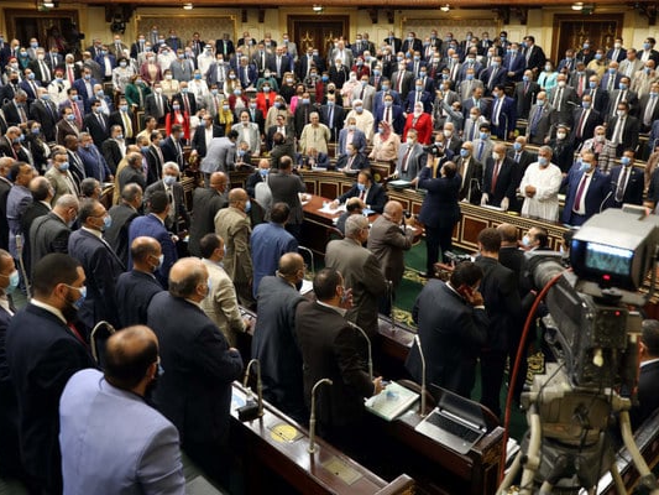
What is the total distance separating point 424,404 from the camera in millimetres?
3830

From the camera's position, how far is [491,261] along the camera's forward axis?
187 inches

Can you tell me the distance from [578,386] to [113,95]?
12908 millimetres

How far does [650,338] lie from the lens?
4456 millimetres

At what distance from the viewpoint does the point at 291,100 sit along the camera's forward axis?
517 inches

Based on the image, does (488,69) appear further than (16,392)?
Yes

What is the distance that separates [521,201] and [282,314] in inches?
224

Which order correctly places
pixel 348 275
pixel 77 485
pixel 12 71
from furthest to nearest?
1. pixel 12 71
2. pixel 348 275
3. pixel 77 485

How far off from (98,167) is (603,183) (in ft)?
21.4

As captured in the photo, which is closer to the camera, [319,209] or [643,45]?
[319,209]

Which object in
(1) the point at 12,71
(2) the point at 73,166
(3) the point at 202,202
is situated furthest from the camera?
(1) the point at 12,71

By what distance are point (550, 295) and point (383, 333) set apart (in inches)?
109

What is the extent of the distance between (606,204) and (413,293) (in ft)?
8.54

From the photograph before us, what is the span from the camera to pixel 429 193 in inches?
295

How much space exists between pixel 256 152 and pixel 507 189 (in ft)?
14.4

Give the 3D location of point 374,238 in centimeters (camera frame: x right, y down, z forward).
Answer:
(42, -9, 612)

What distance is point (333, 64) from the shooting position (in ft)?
51.5

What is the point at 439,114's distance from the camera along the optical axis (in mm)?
12393

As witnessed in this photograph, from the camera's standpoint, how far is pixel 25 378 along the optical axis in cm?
294

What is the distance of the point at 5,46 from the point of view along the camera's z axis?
546 inches

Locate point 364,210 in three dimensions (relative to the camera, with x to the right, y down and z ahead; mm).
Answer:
(414, -435, 7681)

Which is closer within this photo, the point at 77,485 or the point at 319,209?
the point at 77,485

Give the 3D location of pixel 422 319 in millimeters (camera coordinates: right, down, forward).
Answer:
(617, 481, 4278)
